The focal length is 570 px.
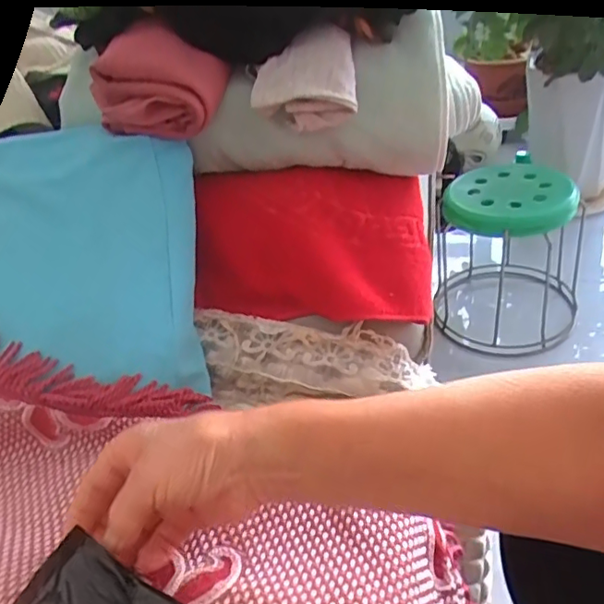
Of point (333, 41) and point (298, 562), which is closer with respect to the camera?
point (298, 562)

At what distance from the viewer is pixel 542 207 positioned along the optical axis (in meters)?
0.988

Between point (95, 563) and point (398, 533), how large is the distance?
188 mm

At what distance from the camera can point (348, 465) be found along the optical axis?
0.313m

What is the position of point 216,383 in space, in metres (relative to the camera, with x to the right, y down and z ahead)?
(-0.075, 0.072, 0.501)

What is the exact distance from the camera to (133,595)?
30.1 centimetres

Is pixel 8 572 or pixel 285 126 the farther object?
pixel 285 126

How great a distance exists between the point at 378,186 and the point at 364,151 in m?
0.033

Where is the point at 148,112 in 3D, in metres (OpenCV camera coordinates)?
(-0.119, -0.147, 0.443)

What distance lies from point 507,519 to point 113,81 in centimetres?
40.4

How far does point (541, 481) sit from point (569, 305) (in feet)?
3.588

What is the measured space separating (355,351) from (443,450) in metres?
0.175

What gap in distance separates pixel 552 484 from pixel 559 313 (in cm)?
110.7

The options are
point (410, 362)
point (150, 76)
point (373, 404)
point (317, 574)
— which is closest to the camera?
point (373, 404)

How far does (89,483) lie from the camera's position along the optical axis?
0.351 metres

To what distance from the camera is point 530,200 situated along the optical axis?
0.975 m

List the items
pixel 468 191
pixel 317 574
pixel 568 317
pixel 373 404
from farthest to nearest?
1. pixel 568 317
2. pixel 468 191
3. pixel 317 574
4. pixel 373 404

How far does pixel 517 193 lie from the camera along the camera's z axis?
98.9 cm

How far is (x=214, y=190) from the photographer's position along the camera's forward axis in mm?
491

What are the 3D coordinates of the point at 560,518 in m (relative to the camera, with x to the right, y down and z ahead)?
(0.130, 0.109, 0.287)

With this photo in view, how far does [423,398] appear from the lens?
306 millimetres

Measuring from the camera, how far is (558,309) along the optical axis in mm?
1275
